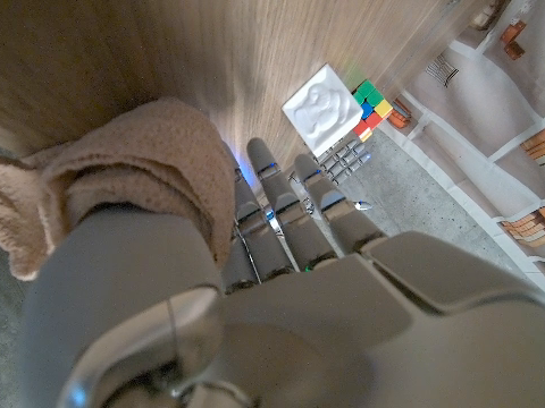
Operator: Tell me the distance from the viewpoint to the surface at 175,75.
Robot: 5 inches
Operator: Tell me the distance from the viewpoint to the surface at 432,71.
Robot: 29 inches
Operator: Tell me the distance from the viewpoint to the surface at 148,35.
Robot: 4 inches
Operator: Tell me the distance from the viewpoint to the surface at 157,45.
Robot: 4 inches
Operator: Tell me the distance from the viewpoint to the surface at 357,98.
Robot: 15 inches
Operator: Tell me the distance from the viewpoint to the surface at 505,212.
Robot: 33 inches
